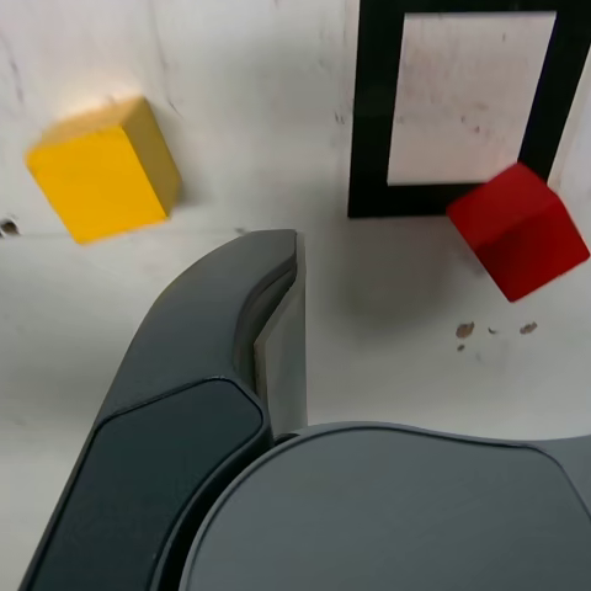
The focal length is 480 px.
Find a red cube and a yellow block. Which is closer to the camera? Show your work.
Red cube: pixel (518, 228), depth ~ 20.2 cm
Yellow block: pixel (102, 166), depth ~ 17.4 cm
Depths: 17.4 < 20.2
Closer to the camera: yellow block
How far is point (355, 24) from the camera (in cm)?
19.0
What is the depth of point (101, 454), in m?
0.068
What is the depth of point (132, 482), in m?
0.064
